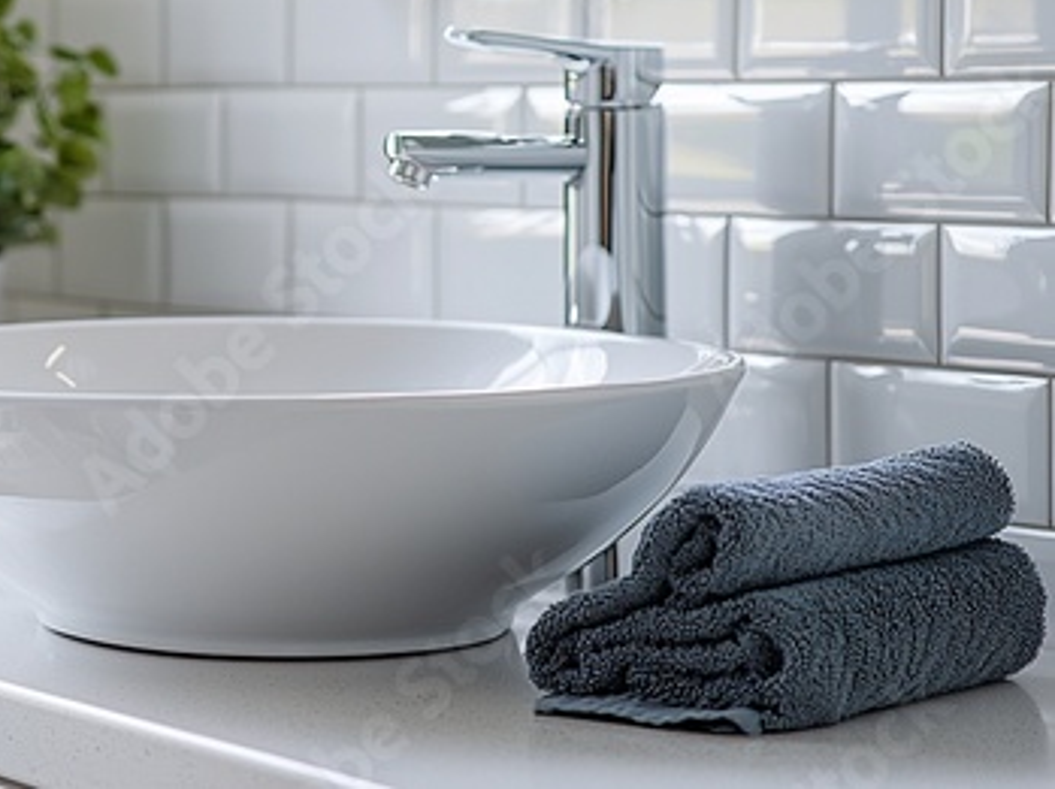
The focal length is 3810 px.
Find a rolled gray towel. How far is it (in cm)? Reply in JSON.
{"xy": [799, 642], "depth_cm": 152.3}
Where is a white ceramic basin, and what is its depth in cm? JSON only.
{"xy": [273, 464], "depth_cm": 156.5}
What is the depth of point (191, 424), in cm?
155.7
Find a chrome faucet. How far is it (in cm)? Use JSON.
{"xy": [590, 185], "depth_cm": 182.5}
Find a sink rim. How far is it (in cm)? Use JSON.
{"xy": [261, 397], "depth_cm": 156.3}
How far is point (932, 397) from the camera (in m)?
1.781
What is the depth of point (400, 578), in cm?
161.5
